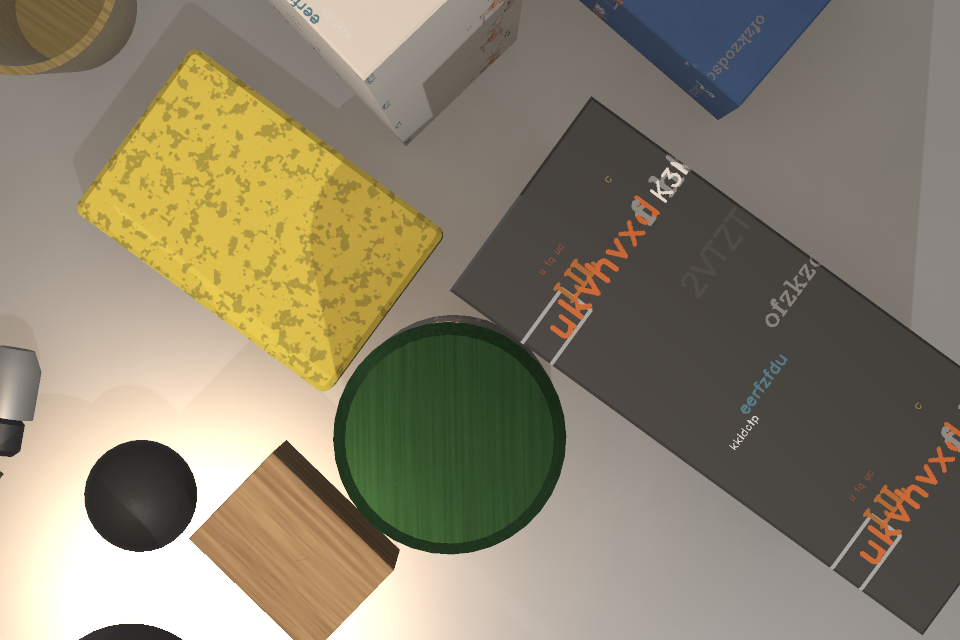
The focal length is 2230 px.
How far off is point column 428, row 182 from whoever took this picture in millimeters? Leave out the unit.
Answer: 813
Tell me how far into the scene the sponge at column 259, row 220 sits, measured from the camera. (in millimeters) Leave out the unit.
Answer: 789
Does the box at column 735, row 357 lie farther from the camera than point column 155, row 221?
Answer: Nope.
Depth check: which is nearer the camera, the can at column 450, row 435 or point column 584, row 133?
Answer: point column 584, row 133
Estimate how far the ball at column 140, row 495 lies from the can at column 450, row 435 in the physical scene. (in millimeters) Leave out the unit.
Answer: 132
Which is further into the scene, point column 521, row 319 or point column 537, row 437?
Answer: point column 537, row 437
